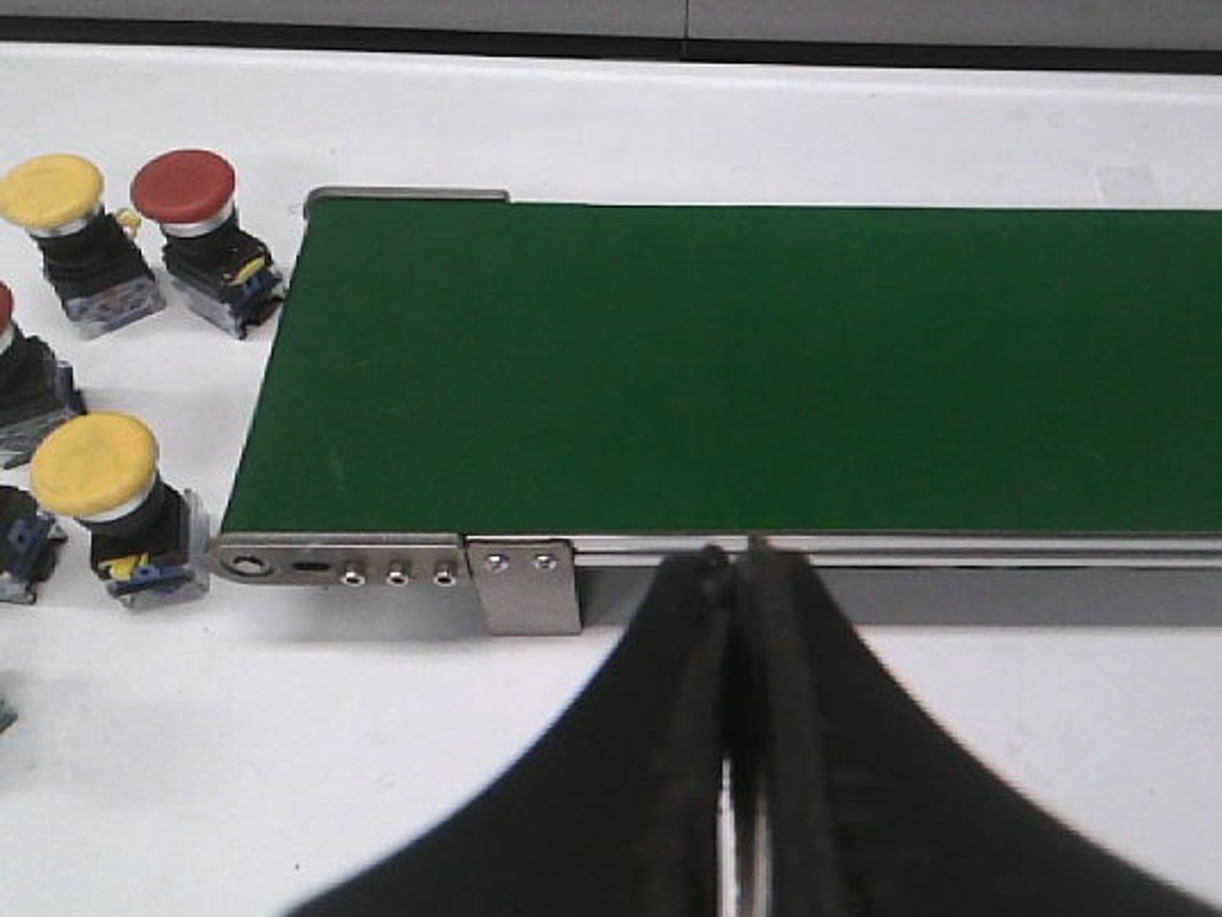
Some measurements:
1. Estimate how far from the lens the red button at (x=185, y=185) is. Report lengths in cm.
43 centimetres
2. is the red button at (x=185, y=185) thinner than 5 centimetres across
yes
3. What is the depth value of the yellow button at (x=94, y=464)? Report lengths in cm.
36 centimetres
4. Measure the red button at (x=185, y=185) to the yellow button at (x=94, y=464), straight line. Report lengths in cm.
12 centimetres
